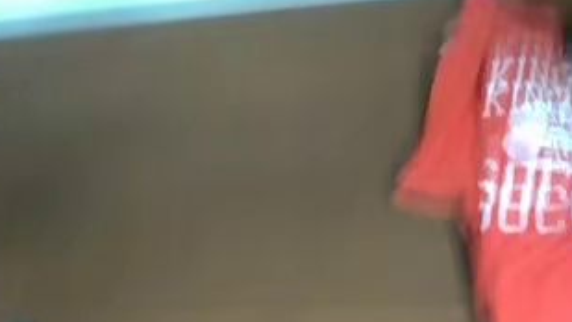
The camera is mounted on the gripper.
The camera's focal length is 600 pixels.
Which is farther away in this picture, the point at (165, 271) or the point at (230, 74)?

The point at (230, 74)

How far back from the lens is the point at (537, 0)? (in cm)

Around 72.7 centimetres

What's the as-the-crow-flies distance from the point at (230, 74) to the point at (439, 206)? (in cm)

Around 30.0 centimetres

